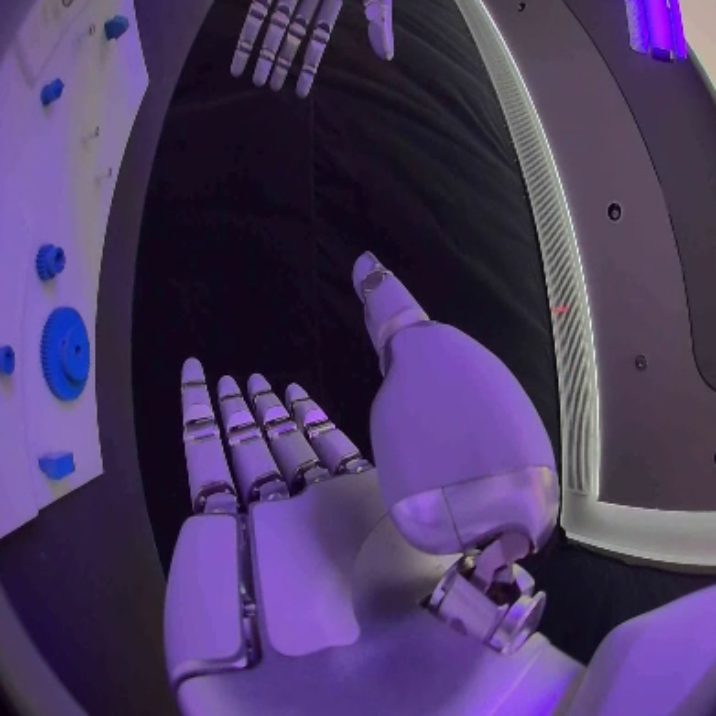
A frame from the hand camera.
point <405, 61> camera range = 76.3 cm
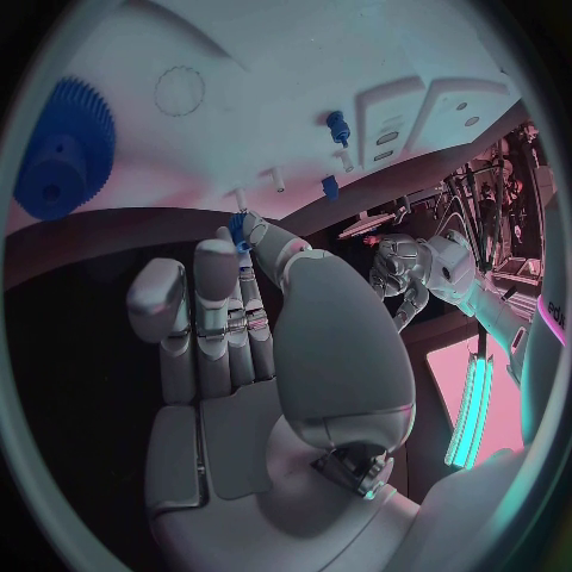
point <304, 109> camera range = 7.7 cm
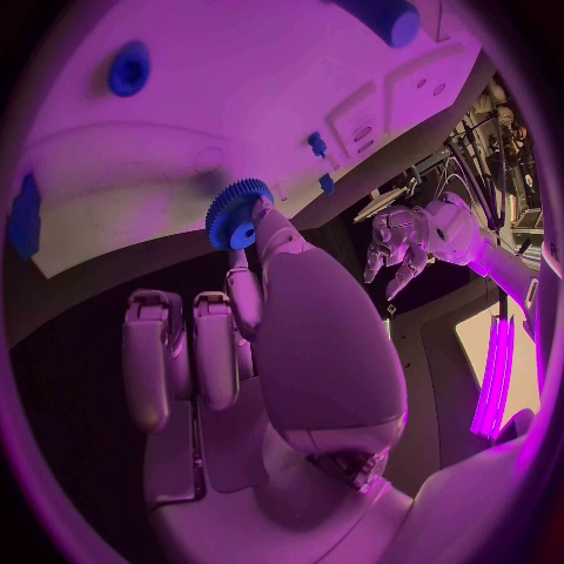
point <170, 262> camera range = 20.6 cm
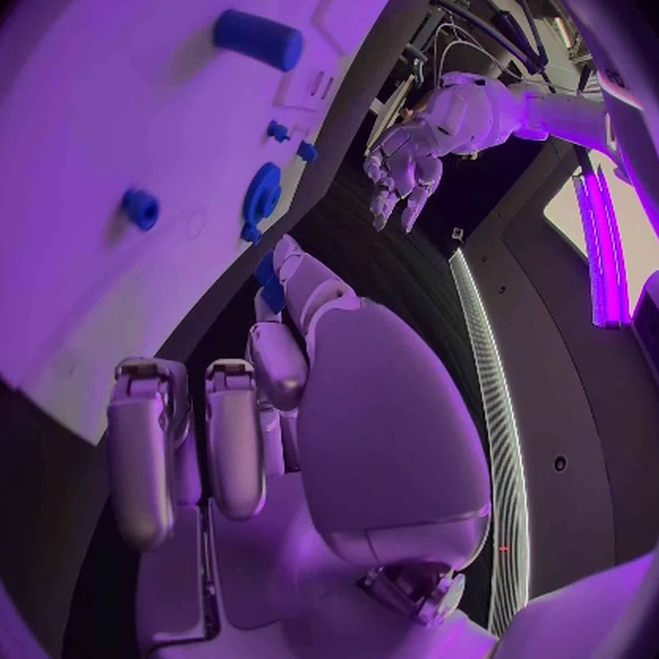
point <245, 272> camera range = 34.2 cm
